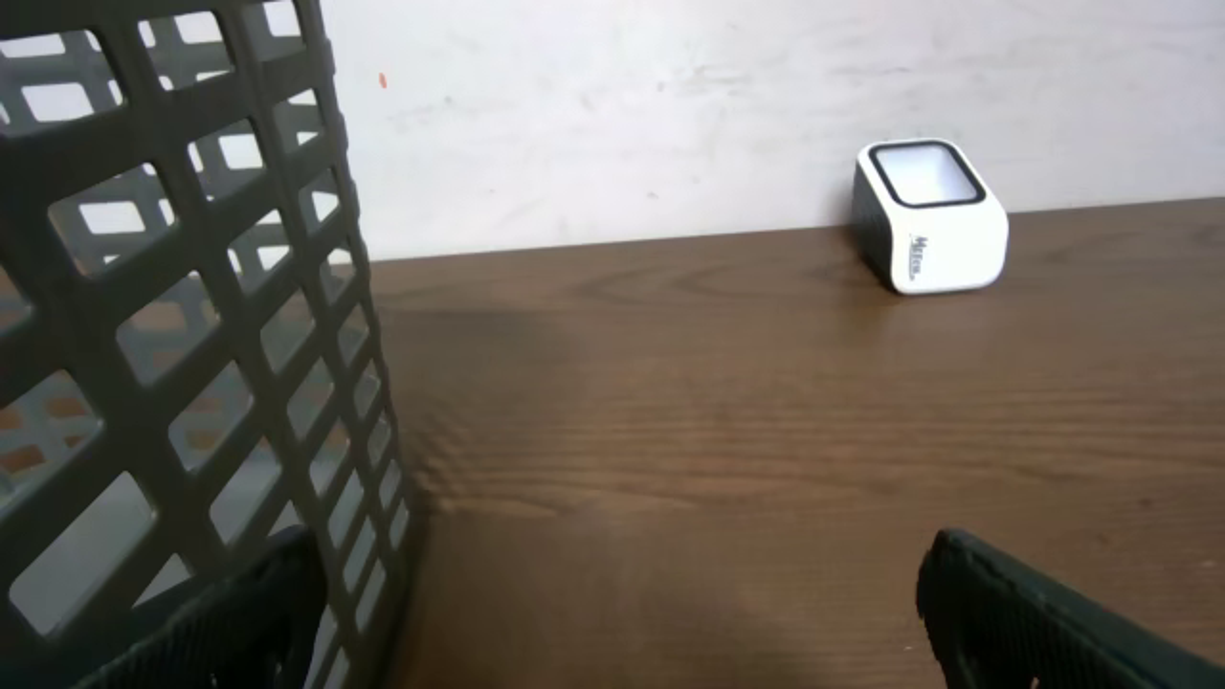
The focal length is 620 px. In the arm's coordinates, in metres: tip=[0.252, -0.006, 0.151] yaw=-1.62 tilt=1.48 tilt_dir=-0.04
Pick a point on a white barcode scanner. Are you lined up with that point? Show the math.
White barcode scanner: at (929, 221)
Spot straight below the gripper: below the image
Offset right in the image: about 0.221 m
Offset up in the image: about 0.367 m
Image right, in the arm's axes = (cos(yaw), sin(yaw)) = (cos(-1.62), sin(-1.62)) = (-0.049, -0.999)
Image up, in the arm's axes = (-sin(yaw), cos(yaw)) = (0.999, -0.049)
Move = offset right * image right + offset up * image up = 0.221 * (-0.049, -0.999) + 0.367 * (0.999, -0.049) = (0.356, -0.239) m
New position = tip + move = (0.252, -0.006) + (0.356, -0.239) = (0.608, -0.245) m
Length of the move = sqrt(0.356^2 + (-0.239)^2) = 0.429 m
Lined up (within 0.02 m)? 0.429 >= 0.02, so no
